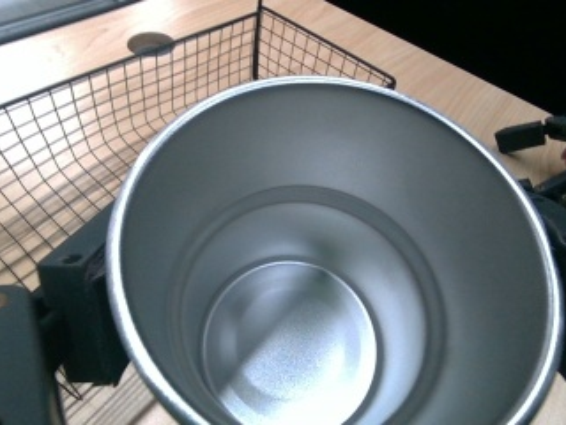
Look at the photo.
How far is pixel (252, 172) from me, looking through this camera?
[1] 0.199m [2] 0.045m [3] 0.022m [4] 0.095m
[4] 0.095m

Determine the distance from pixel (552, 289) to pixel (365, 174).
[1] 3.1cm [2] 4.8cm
[2] 4.8cm

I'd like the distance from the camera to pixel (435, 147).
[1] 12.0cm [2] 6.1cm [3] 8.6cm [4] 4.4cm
[3] 8.6cm

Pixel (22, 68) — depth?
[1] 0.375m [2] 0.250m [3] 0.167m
[1] 0.375m

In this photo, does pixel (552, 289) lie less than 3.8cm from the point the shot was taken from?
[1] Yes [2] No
[2] No

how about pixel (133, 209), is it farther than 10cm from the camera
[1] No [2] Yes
[1] No

